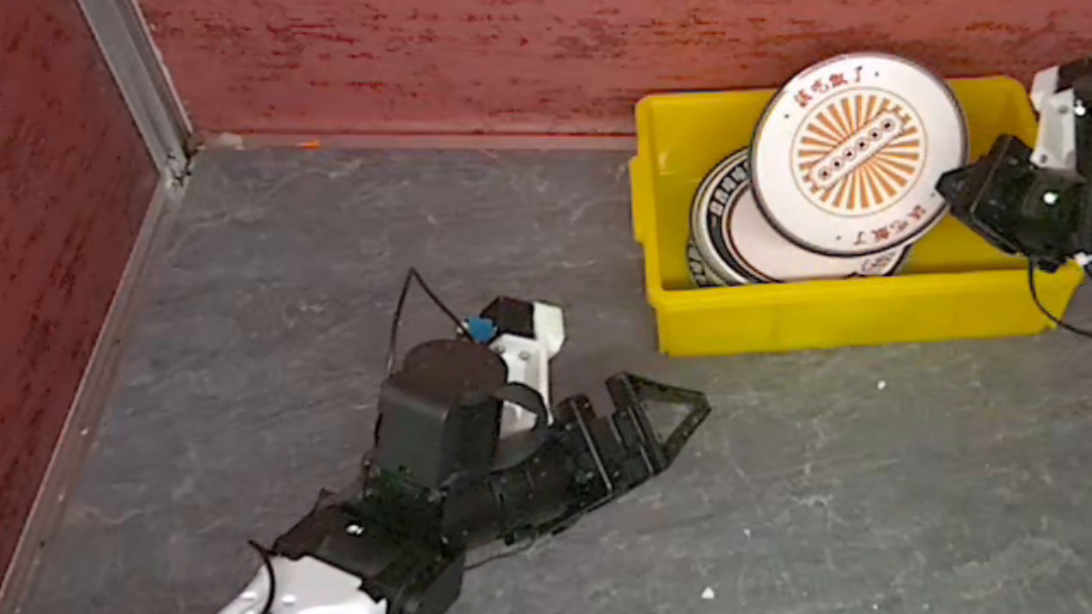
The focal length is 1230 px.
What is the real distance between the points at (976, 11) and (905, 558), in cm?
51.4
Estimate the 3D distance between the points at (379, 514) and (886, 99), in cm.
54.9
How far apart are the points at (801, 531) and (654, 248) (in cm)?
26.2
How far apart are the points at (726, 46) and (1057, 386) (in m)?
0.442
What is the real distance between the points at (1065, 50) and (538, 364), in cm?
66.7
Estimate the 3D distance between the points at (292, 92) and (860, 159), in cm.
59.4
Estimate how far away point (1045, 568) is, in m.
0.958
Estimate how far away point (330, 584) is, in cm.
60.1
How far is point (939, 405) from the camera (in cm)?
105.7
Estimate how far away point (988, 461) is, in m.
1.020
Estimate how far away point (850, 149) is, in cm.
101.3
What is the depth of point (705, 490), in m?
0.997
